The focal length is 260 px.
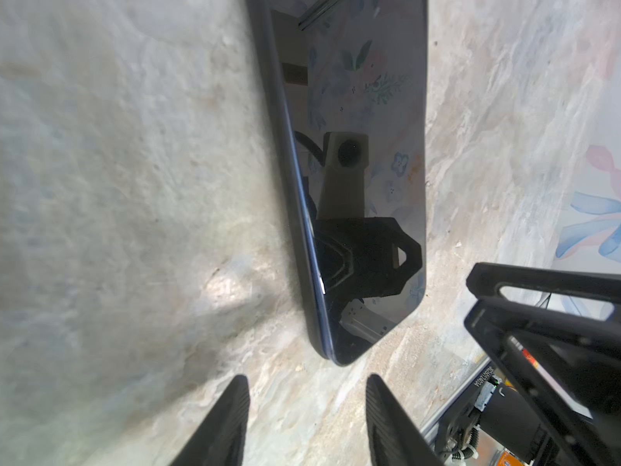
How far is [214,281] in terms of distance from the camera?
9.1 cm

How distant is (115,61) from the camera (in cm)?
6.3

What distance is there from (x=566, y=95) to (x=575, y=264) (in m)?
0.353

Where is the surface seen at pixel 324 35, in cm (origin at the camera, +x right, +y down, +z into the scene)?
(0.5, -6.2, 9.0)

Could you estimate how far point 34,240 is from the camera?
0.200 ft

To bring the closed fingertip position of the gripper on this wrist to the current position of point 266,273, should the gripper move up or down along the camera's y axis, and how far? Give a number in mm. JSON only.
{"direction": "up", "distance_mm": 38}

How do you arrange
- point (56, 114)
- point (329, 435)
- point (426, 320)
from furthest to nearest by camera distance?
point (426, 320) > point (329, 435) > point (56, 114)

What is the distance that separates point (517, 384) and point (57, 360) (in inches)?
6.06

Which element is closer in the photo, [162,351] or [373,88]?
[162,351]

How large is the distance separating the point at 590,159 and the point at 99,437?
26.36 inches

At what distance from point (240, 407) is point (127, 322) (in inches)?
1.64

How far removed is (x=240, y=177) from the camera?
8.8cm

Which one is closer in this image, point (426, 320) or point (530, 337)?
point (530, 337)

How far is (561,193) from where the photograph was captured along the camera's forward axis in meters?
0.370

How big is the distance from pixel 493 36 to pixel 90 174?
8.52 inches

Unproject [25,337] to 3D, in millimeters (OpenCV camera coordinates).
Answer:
(-72, 25, 64)

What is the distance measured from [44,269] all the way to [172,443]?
7.5cm

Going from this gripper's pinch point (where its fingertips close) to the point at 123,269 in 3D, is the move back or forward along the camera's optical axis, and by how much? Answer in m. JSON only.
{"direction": "back", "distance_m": 0.020}

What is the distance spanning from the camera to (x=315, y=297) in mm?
112

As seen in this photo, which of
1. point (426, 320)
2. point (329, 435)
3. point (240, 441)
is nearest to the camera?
point (240, 441)

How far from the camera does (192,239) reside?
83 mm

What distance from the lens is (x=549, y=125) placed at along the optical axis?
0.868 ft

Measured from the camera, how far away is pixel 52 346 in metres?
0.067

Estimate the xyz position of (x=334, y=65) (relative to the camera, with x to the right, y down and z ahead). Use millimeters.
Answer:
(8, -56, 94)

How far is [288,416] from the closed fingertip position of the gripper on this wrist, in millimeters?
53

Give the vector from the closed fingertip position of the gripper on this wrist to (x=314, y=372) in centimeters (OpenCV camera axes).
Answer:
(0.4, 1.6, 4.3)
